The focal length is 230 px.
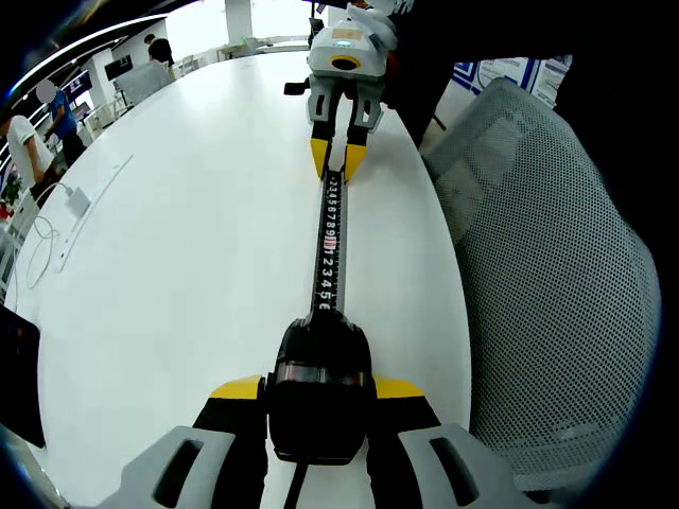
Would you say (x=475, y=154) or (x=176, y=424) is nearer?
(x=176, y=424)

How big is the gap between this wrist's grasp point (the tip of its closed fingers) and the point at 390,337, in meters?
0.074

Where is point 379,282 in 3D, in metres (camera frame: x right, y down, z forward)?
(0.045, 0.013, 0.195)

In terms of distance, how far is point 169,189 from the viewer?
0.851 ft

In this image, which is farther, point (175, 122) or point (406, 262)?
point (175, 122)

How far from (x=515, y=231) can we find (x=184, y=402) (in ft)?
1.180

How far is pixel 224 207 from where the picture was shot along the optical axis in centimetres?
23.6

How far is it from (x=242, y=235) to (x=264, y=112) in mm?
328

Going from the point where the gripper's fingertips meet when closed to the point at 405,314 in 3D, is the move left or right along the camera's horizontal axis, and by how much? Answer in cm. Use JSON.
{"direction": "right", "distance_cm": 6.3}

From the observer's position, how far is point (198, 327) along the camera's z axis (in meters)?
0.171

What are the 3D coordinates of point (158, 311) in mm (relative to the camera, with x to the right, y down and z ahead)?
(-169, 43, 175)

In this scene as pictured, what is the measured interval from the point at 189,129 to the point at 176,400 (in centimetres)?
51.5

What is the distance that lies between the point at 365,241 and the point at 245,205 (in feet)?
0.458

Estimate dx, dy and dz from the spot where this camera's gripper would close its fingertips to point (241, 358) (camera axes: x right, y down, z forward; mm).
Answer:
(-74, 14, 45)

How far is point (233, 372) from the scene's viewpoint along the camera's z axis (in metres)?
0.155

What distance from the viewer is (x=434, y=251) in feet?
0.698

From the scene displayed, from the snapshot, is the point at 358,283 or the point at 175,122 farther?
the point at 175,122

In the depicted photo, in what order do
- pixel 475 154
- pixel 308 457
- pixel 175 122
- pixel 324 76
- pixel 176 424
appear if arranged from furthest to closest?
pixel 175 122, pixel 475 154, pixel 324 76, pixel 176 424, pixel 308 457

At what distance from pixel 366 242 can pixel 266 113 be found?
36.3cm

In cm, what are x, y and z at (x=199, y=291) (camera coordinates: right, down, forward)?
(-12.1, 2.1, 18.7)

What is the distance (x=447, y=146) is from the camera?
27.2cm

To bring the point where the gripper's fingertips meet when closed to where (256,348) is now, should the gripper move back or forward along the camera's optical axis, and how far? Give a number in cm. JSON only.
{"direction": "forward", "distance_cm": 5.0}

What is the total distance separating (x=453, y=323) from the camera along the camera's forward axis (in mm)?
178

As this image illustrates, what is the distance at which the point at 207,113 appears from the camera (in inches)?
15.85

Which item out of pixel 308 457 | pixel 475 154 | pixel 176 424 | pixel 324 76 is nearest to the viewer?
pixel 308 457

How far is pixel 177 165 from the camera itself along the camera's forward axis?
0.289 m

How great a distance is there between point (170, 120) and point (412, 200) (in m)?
0.690
